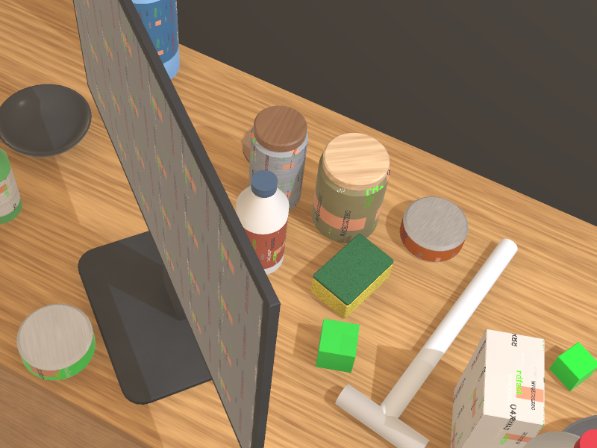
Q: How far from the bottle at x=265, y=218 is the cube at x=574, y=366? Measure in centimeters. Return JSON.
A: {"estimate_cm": 40.0}
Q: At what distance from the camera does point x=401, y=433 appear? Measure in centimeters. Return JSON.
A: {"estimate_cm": 98.7}
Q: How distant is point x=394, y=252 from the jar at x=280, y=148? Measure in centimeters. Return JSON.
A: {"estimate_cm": 21.4}
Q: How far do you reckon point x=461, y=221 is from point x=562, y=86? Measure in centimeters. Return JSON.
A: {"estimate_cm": 41.6}
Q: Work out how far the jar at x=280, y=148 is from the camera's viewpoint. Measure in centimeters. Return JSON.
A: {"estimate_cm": 106.1}
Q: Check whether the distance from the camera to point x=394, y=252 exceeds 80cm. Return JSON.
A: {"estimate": true}
